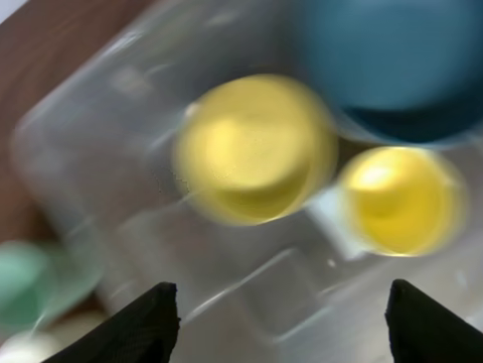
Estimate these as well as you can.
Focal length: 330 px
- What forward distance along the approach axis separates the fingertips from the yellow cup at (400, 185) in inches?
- 7.0 in
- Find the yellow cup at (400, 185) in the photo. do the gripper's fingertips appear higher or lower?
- lower
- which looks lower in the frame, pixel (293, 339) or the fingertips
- pixel (293, 339)
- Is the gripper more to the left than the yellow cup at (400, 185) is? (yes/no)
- yes
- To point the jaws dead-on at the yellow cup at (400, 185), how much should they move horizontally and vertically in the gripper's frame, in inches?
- 4.2 in to the right, 2.0 in down
